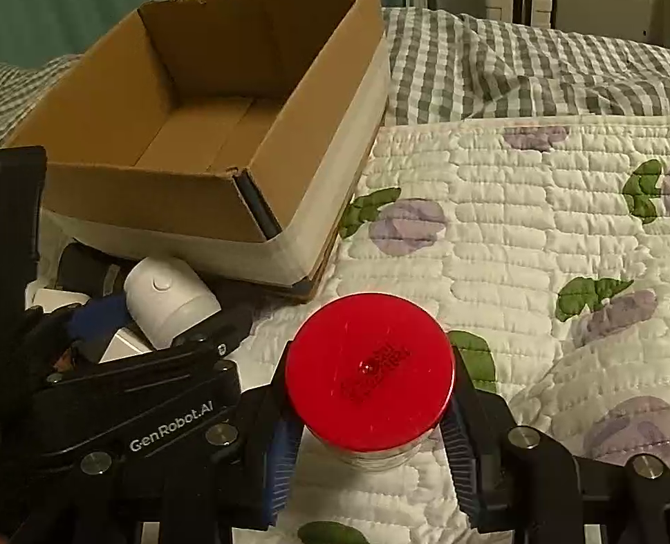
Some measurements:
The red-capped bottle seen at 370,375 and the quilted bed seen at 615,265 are 20 centimetres apart.
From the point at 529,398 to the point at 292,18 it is 29 centimetres.
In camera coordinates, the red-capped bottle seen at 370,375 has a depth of 9 centimetres.
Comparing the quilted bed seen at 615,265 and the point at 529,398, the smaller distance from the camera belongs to the point at 529,398.
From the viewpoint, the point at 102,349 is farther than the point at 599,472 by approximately 17 centimetres.
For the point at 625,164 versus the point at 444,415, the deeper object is the point at 625,164.
